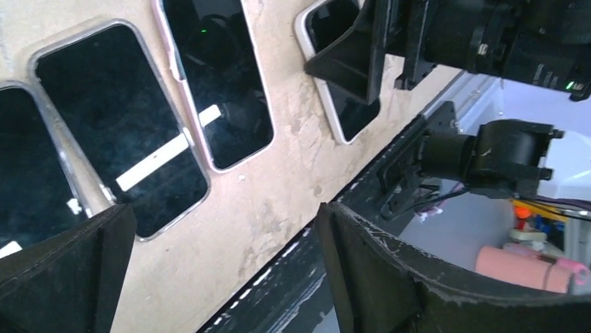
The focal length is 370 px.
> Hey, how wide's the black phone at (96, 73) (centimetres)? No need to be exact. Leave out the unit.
7
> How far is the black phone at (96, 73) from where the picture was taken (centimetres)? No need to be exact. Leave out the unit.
24
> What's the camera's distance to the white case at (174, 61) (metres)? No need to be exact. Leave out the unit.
0.27
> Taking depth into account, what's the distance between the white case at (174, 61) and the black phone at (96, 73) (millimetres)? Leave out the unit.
57
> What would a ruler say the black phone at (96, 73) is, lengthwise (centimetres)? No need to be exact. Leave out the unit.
15
